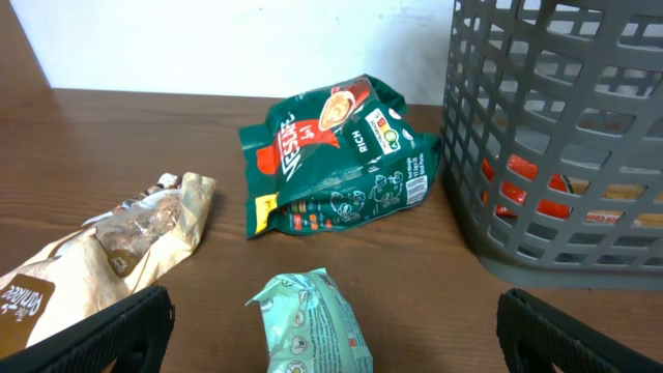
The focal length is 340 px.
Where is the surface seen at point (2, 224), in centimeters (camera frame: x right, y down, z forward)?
(-33.6, 3.8, 33.8)

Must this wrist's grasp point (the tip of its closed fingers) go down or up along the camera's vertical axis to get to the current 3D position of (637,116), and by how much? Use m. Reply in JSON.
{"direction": "up", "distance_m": 0.070}

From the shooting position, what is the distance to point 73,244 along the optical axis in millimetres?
248

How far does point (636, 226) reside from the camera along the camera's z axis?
22.4 cm

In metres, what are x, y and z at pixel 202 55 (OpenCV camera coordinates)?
(-0.227, -0.228, 0.579)

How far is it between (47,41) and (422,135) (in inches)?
26.45

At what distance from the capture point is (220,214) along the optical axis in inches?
14.08

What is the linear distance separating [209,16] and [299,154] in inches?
14.04

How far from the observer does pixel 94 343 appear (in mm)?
67

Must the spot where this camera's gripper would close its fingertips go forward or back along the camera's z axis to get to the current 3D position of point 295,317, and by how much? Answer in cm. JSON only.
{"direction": "forward", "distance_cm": 12.4}

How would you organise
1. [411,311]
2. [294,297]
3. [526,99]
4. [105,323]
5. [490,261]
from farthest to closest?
[490,261], [411,311], [294,297], [526,99], [105,323]

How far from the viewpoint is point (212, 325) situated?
0.842ft

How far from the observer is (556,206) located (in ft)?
0.75

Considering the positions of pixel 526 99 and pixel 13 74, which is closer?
pixel 526 99

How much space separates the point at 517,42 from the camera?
222 millimetres

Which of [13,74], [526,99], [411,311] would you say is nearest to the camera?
[526,99]

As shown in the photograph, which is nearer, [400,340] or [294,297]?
[294,297]

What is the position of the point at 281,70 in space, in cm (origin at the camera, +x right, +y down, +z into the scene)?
(-9.2, -20.3, 58.7)

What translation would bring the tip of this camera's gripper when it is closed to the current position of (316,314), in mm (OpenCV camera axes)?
(-10, 49, 123)

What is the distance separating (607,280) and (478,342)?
132mm

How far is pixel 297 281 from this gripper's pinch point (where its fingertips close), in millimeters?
150

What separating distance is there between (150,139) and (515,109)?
465 mm

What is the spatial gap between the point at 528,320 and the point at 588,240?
21.5 cm

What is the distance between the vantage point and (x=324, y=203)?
0.32 m

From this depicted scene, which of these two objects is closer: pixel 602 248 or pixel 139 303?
pixel 139 303

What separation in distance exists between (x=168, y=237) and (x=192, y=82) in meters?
0.41

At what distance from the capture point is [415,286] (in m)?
0.29
